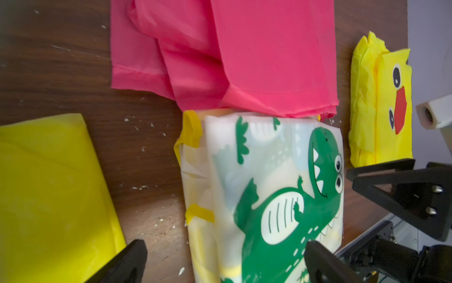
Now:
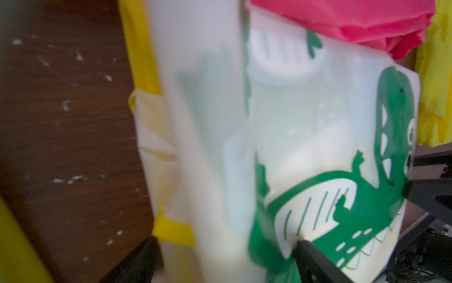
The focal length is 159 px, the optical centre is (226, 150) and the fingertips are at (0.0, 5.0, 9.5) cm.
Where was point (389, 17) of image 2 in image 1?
[307, 107]
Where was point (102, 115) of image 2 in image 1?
[159, 153]
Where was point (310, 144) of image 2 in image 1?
[274, 173]
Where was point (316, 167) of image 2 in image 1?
[278, 185]
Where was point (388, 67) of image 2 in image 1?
[317, 128]
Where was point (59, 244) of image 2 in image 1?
[130, 224]
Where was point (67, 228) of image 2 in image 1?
[136, 214]
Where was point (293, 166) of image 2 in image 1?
[267, 185]
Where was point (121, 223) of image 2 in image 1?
[162, 214]
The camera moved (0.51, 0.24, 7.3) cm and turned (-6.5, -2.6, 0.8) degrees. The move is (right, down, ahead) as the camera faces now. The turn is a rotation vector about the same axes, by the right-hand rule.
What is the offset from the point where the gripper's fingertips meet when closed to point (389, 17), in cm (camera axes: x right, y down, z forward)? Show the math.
Same point in image 1: (307, 107)
Lens distortion: small
Corrected for the turn = (307, 107) rotated by (6.5, 2.6, -0.8) degrees = (319, 84)
Parallax in x = 319 - 389 = -70 px
Pixels from centre = 319 - 226 = 93 px
Depth = (focal length * move right - pixels from centre * move ahead) / parallax = (159 * 0.51 - 93 * 7.3) / (-70) = (81.09 - 678.9) / (-70) = -597.81 / (-70) = 8.5 cm
Right of the camera ~ 8.7 cm
Down from the camera ~ -6.8 cm
Offset = (right, down, depth) - fingertips = (8.7, -6.8, 8.5) - (0.0, 5.0, 9.5) = (8.7, -11.8, -1.0) cm
Between the fingers? no
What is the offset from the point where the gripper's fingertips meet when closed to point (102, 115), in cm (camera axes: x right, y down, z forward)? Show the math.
Same point in image 1: (159, 153)
Lens distortion: small
Corrected for the turn = (159, 153) rotated by (6.5, 2.6, -0.8) degrees = (167, 136)
Parallax in x = 167 - 102 = 65 px
Pixels from centre = 167 - 226 = -59 px
Depth = (focal length * move right - pixels from centre * move ahead) / parallax = (159 * 0.51 - (-59) * 7.3) / 65 = (81.09 - (-430.7)) / 65 = 511.79 / 65 = 7.9 cm
Right of the camera = (x - centre x) * depth / focal length = (102 - 226) * 7.9 / 159 = -6.2 cm
Down from the camera = (y - centre y) * depth / focal length = (115 - 150) * 7.9 / 159 = -1.7 cm
Offset = (right, down, depth) - fingertips = (-6.2, -1.7, 7.9) - (0.0, 5.0, 9.5) = (-6.2, -6.7, -1.6) cm
Between the fingers? no
